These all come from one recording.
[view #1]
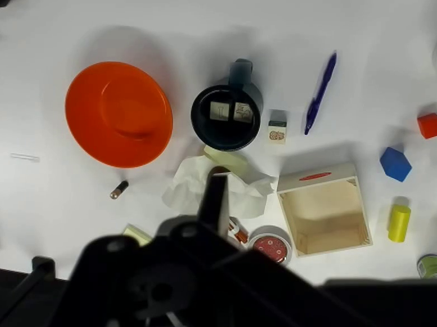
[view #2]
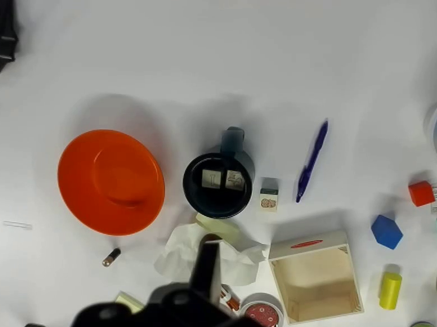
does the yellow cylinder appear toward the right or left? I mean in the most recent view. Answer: Right.
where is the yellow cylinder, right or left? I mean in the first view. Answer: Right.
